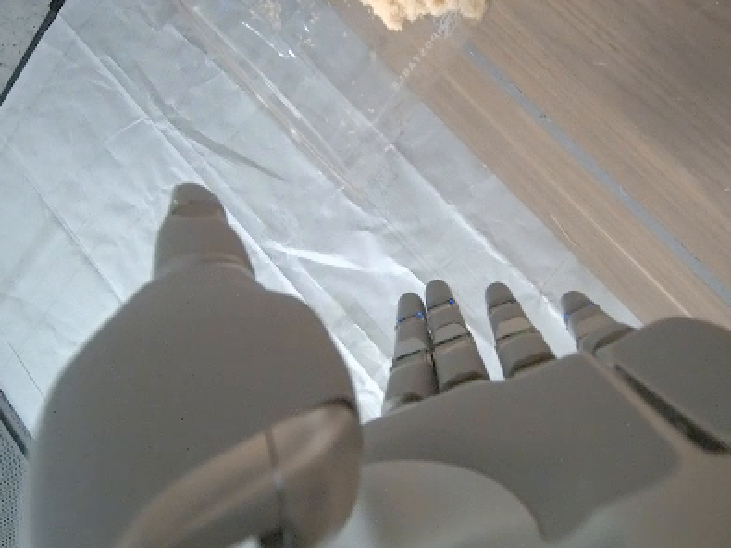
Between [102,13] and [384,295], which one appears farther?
[102,13]

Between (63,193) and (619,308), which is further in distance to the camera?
(63,193)

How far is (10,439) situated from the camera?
55.99 inches

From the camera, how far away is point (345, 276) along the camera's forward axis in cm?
62.2

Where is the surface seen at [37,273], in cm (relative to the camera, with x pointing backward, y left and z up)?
(-79.7, 59.5, 0.1)

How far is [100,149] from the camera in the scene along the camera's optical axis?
76.5cm

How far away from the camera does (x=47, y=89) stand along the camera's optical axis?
0.807m

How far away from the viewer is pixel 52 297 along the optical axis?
784 mm

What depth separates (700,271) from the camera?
0.890ft

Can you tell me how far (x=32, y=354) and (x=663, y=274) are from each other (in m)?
0.978

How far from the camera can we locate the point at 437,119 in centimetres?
59.5

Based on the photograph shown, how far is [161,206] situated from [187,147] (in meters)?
0.102

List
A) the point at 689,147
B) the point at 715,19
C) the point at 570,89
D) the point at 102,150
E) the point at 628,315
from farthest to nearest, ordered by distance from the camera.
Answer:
the point at 102,150
the point at 628,315
the point at 570,89
the point at 689,147
the point at 715,19

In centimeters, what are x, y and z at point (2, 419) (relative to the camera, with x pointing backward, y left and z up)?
(-145.2, 119.7, -44.5)

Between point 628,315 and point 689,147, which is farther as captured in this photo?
point 628,315

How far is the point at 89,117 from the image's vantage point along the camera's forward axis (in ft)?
2.543

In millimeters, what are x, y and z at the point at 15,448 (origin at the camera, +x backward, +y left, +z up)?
(-1414, 1127, -523)

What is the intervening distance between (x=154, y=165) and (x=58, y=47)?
30.6 centimetres

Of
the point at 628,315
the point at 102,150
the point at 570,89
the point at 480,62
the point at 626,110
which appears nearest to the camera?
the point at 626,110

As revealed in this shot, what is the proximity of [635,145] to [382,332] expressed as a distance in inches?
16.64

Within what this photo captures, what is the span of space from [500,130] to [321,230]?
0.315 m

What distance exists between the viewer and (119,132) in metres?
0.754

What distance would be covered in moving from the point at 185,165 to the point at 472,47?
54.9 cm
